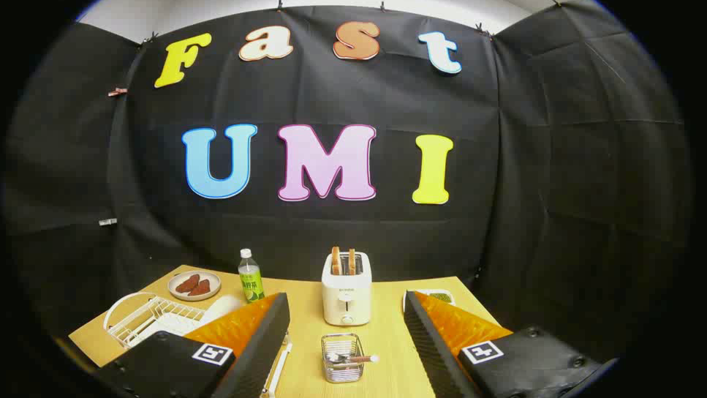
Find out if the spot at 254,212 is farther than 500 mm from the camera
(Y/N)
Y.

Find out if the toaster located at 346,289 is farther than 1000 mm from the camera
(Y/N)
N.

Find out if the spot at 202,245 is farther than 440 mm from the camera
(Y/N)
Y.

Find out if the spot at 388,111 is farther than 360 mm from the camera
(Y/N)
Y.

Find out if the spot at 283,148 is farther than 2000 mm from the camera
(Y/N)
N.

